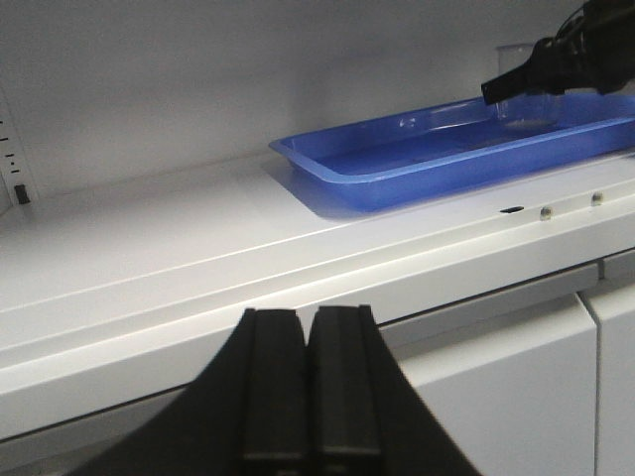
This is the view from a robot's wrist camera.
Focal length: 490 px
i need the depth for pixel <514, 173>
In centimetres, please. Somewhere near 38.5 centimetres.
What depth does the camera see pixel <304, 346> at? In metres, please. Approximately 0.096 metres.
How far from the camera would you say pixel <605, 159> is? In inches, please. That's 15.8 inches.
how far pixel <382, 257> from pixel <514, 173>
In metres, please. It comes to 0.158 metres.
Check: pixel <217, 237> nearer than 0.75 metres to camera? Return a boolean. True
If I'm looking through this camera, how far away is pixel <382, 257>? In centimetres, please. 29.7 centimetres.
